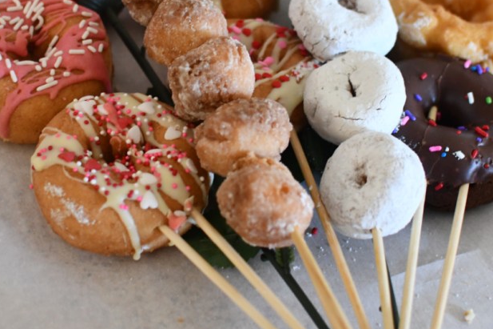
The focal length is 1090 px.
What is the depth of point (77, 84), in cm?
52.9
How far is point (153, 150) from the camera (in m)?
0.497
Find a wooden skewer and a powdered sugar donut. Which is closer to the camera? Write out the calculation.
Wooden skewer: at (384, 295), depth ≈ 45.8 cm
Powdered sugar donut: at (343, 18), depth ≈ 52.7 cm
Compare the depths: 45.8 < 52.7
Answer: wooden skewer
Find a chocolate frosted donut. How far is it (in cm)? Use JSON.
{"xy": [463, 130], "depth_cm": 51.4}
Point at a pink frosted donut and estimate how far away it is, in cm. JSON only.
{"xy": [28, 64], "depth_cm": 53.2}
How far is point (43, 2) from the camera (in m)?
0.563
